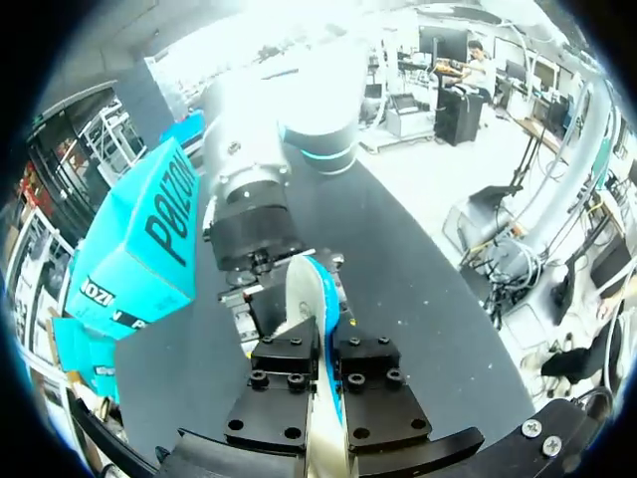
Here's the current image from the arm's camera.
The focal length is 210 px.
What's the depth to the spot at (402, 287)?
0.248 meters.

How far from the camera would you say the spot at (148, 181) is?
0.248 meters.

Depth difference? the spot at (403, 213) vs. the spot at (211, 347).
0.074 meters.

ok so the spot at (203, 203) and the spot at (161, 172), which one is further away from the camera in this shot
The spot at (203, 203).

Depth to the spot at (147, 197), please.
0.235 meters.

